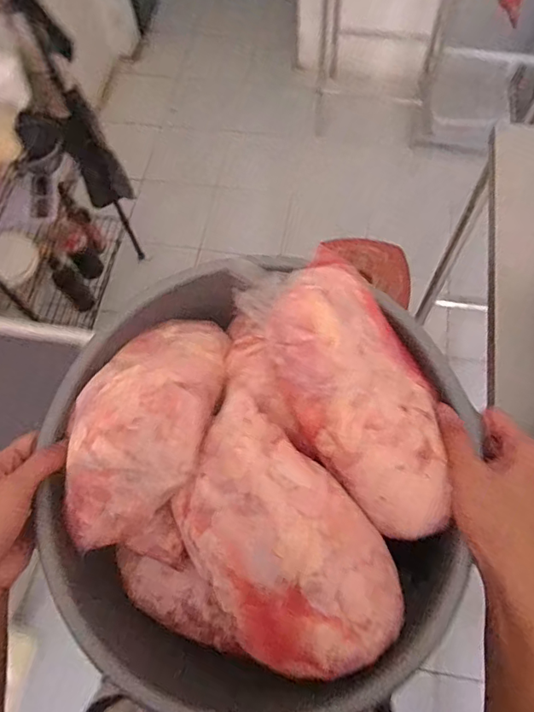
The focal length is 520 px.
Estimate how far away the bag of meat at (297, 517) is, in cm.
36.4
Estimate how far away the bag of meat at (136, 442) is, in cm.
42.1
